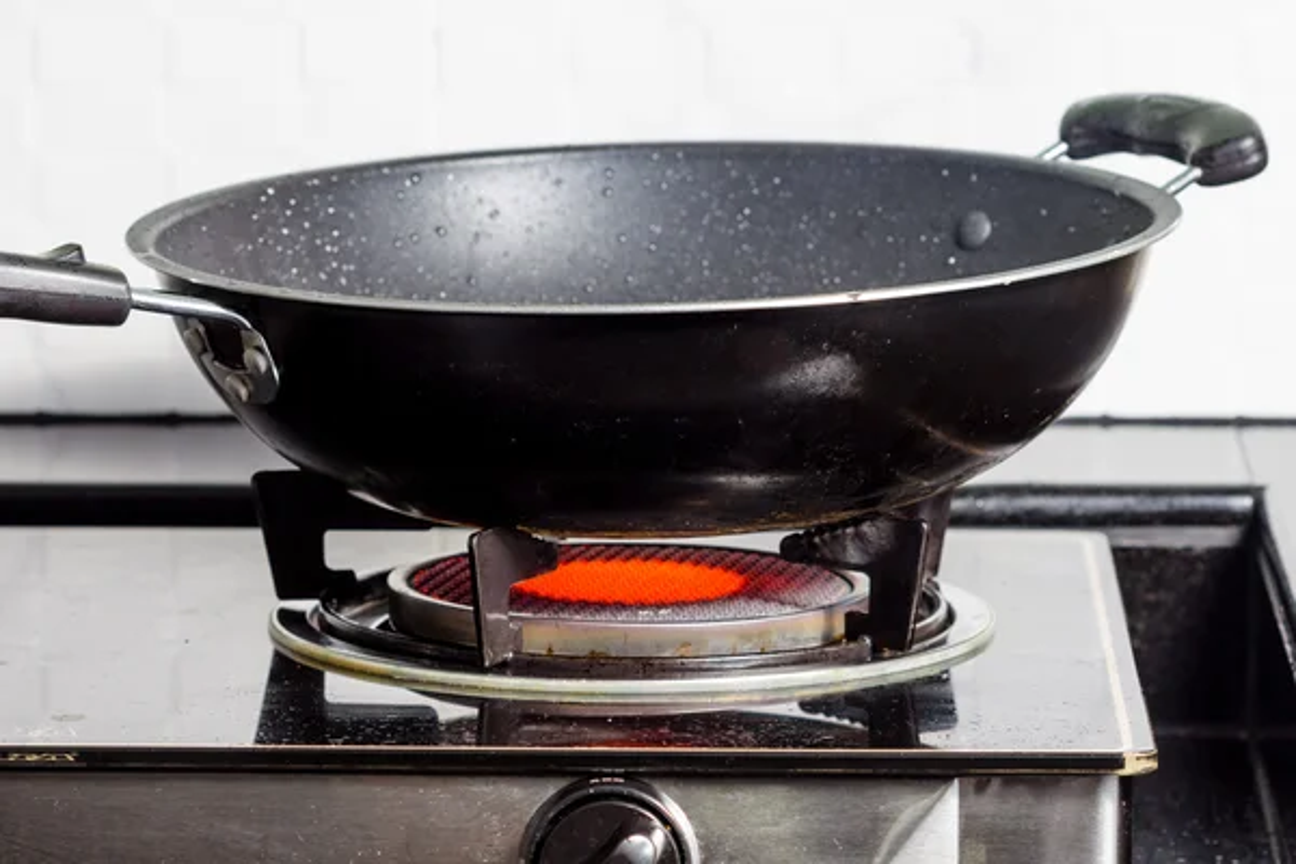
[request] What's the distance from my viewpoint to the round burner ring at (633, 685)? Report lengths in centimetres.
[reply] Approx. 100.1cm.
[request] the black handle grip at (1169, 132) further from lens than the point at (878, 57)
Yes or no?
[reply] No.
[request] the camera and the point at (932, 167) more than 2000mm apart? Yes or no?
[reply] No.
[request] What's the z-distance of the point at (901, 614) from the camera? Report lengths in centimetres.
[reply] Approx. 102.5cm.
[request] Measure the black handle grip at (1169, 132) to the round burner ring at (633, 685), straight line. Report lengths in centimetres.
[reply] Approx. 26.8cm.
